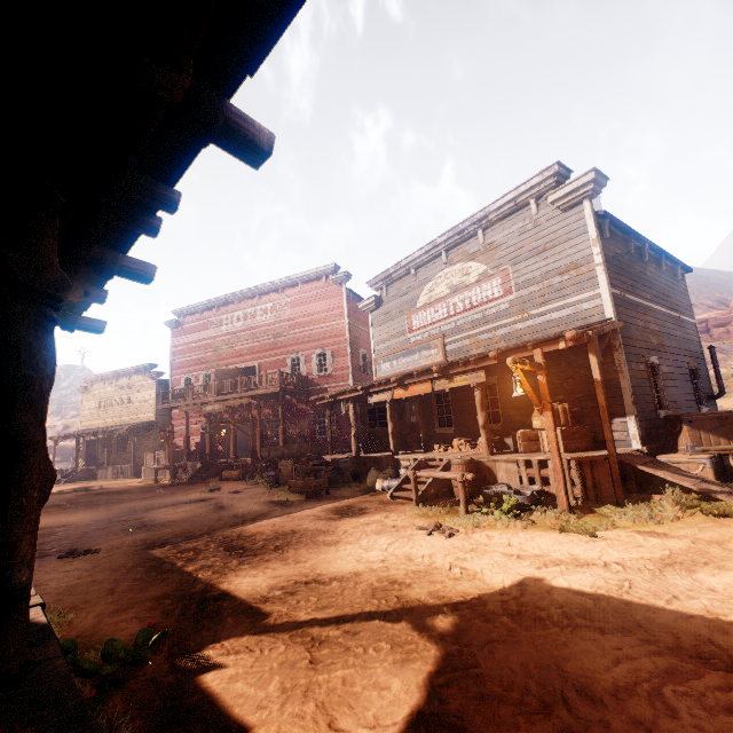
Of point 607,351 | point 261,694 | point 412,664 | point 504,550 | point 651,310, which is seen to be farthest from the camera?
point 651,310

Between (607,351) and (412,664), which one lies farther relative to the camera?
(607,351)

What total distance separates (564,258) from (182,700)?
38.4 feet

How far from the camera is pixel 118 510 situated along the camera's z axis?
1258 cm

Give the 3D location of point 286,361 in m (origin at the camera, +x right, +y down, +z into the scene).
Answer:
(-5.37, -0.35, 24.73)

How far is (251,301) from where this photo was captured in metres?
26.8

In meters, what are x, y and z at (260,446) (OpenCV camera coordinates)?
(-6.19, 4.65, 21.41)

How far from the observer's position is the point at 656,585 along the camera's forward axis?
408cm

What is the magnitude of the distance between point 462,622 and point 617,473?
563cm

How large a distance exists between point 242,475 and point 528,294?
1588 cm

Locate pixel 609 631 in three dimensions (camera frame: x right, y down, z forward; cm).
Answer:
(221, 241, 333)

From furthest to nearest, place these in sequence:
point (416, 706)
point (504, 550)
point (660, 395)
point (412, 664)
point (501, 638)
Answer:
point (660, 395) → point (504, 550) → point (501, 638) → point (412, 664) → point (416, 706)

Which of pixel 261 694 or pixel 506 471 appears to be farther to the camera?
pixel 506 471

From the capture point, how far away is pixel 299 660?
3258 mm

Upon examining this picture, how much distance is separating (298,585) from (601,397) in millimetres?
6918

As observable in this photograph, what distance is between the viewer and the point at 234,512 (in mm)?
10500

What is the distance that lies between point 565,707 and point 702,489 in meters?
6.34

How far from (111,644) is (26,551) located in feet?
7.21

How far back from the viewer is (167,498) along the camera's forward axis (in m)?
14.4

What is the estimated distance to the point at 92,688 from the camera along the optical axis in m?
3.07

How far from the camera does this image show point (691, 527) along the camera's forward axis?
19.4 ft

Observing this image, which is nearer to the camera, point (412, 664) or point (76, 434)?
point (412, 664)

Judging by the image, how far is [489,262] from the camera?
12.3 meters
